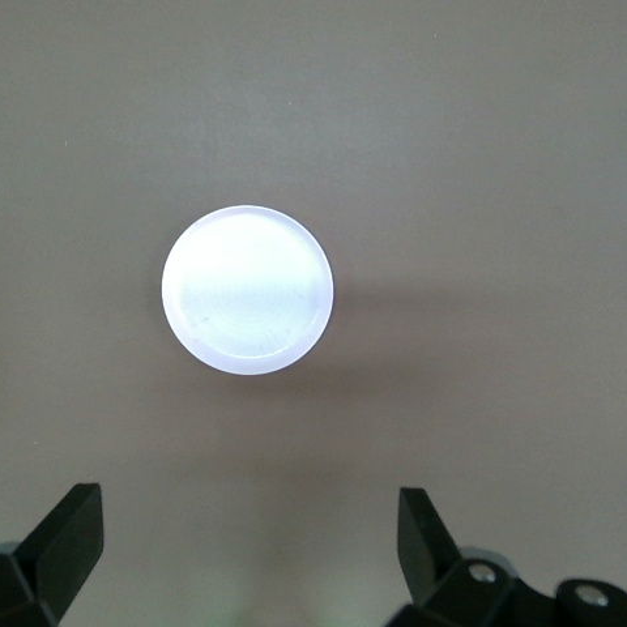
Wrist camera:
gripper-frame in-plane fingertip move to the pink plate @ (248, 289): left 3 centimeters and up 4 centimeters
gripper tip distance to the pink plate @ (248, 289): 40 centimeters
